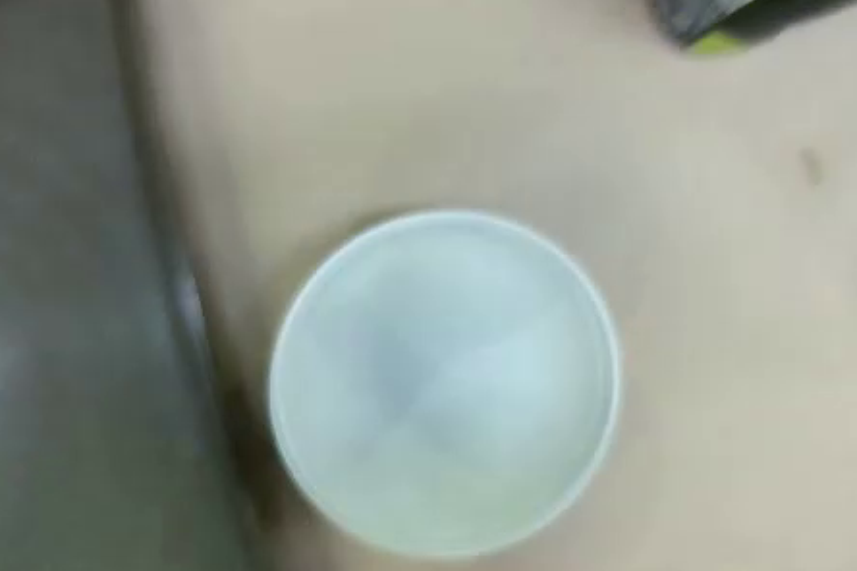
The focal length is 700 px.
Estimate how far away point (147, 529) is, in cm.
26.9
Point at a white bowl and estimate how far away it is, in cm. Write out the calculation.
Location: (444, 377)
Endpoints: (444, 211), (444, 558)
Apparent size = 558 - 211 = 347 px
Actual size ~ 12.4 cm
Depth = focal length * actual size / apparent size = 700 * 12.4 / 347 = 25.0 cm
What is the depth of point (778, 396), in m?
0.276
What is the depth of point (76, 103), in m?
0.237
